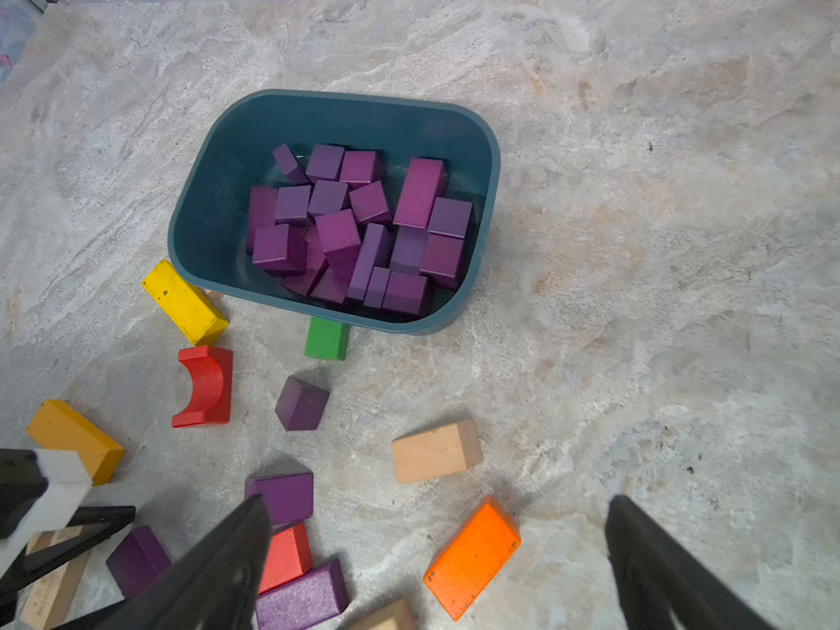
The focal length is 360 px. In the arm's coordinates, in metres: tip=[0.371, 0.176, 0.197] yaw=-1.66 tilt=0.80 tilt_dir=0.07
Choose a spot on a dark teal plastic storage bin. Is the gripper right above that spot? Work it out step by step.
Dark teal plastic storage bin: pixel (402, 128)
Going straight down, the gripper lands at: (486, 466)
Gap right in the picture ≈ -0.057 m
Gap up in the picture ≈ 0.234 m
Picture right, in the arm's axes = (cos(yaw), sin(yaw)) = (cos(-1.66), sin(-1.66)) = (-0.089, -0.996)
Picture up, in the arm's axes = (-sin(yaw), cos(yaw)) = (0.996, -0.089)
Move = gap right × picture right + gap up × picture up = -0.057 × (-0.089, -0.996) + 0.234 × (0.996, -0.089) = (0.238, 0.036) m
Target = tip + move = (0.371, 0.176) + (0.238, 0.036) = (0.609, 0.212) m
Distance to move = √(0.238² + 0.036²) = 0.241 m
Lined up (within 0.02 m)? 0.241 ≥ 0.02, so no
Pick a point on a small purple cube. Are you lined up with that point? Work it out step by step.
Small purple cube: pixel (328, 155)
Going straight down, the gripper lands at: (486, 466)
Gap right in the picture ≈ -0.129 m
Gap up in the picture ≈ 0.234 m
Picture right, in the arm's axes = (cos(yaw), sin(yaw)) = (cos(-1.66), sin(-1.66)) = (-0.089, -0.996)
Picture up, in the arm's axes = (-sin(yaw), cos(yaw)) = (0.996, -0.089)
Move = gap right × picture right + gap up × picture up = -0.129 × (-0.089, -0.996) + 0.234 × (0.996, -0.089) = (0.245, 0.108) m
Target = tip + move = (0.371, 0.176) + (0.245, 0.108) = (0.616, 0.284) m
Distance to move = √(0.245² + 0.108²) = 0.268 m
Lined up (within 0.02 m)? 0.268 ≥ 0.02, so no
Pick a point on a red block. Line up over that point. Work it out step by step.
Red block: pixel (207, 361)
Going straight down, the gripper lands at: (486, 466)
Gap right in the picture ≈ -0.227 m
Gap up in the picture ≈ 0.071 m
Picture right, in the arm's axes = (cos(yaw), sin(yaw)) = (cos(-1.66), sin(-1.66)) = (-0.089, -0.996)
Picture up, in the arm's axes = (-sin(yaw), cos(yaw)) = (0.996, -0.089)
Move = gap right × picture right + gap up × picture up = -0.227 × (-0.089, -0.996) + 0.071 × (0.996, -0.089) = (0.091, 0.220) m
Target = tip + move = (0.371, 0.176) + (0.091, 0.220) = (0.462, 0.396) m
Distance to move = √(0.091² + 0.220²) = 0.238 m
Lined up before the move (within 0.02 m)? 0.238 ≥ 0.02, so no
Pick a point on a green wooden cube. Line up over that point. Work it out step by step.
Green wooden cube: pixel (328, 332)
Going straight down, the gripper lands at: (486, 466)
Gap right in the picture ≈ -0.126 m
Gap up in the picture ≈ 0.093 m
Picture right, in the arm's axes = (cos(yaw), sin(yaw)) = (cos(-1.66), sin(-1.66)) = (-0.089, -0.996)
Picture up, in the arm's axes = (-sin(yaw), cos(yaw)) = (0.996, -0.089)
Move = gap right × picture right + gap up × picture up = -0.126 × (-0.089, -0.996) + 0.093 × (0.996, -0.089) = (0.104, 0.117) m
Target = tip + move = (0.371, 0.176) + (0.104, 0.117) = (0.475, 0.293) m
Distance to move = √(0.104² + 0.117²) = 0.157 m
Lined up before the move (within 0.02 m)? 0.157 ≥ 0.02, so no
